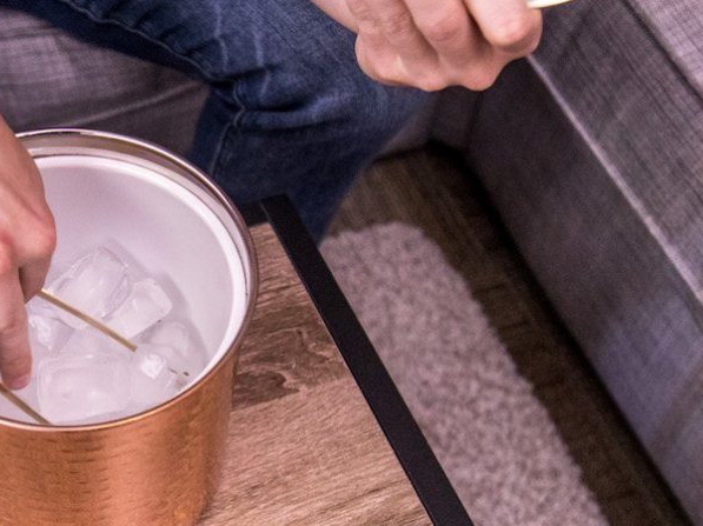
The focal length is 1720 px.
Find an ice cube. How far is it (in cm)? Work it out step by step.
Pixel: (81, 387)
Opposite edges: (38, 394), (127, 379)
Size in the image = √((127 − 38)² + (394 − 379)²) = 90 px
Real size ≈ 4.0 cm
Distance = focal length × real size / size in the image = 1720 × 4.0 / 90 = 76.4 cm
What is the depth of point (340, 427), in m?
0.832
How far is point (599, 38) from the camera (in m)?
1.085
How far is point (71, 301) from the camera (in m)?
0.788
